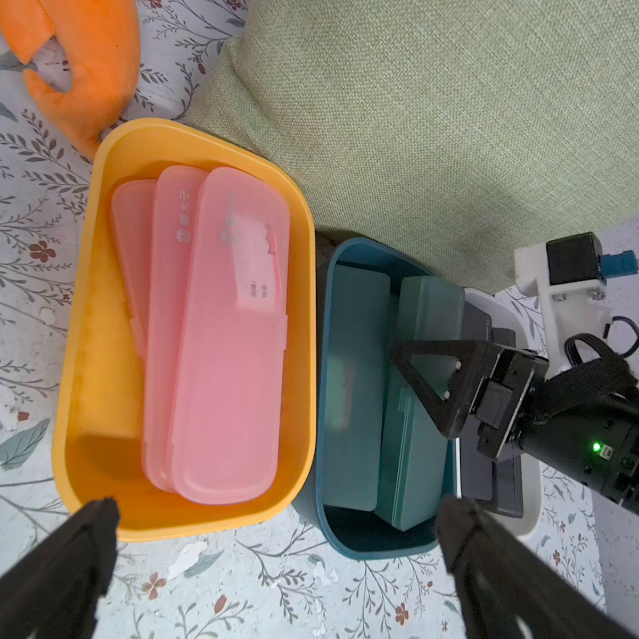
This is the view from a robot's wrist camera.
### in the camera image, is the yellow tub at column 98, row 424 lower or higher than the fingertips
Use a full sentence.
The yellow tub at column 98, row 424 is higher in the camera image.

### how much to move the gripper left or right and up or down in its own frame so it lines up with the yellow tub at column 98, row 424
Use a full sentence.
The sideways and vertical offset from the gripper's axis to the yellow tub at column 98, row 424 is 5.0 inches to the left and 3.2 inches down.

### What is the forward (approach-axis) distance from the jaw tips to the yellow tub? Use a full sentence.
The forward offset of the yellow tub from the gripper's fingertips along the approach axis is 4.8 inches.

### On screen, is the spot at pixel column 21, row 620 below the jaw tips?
Yes.

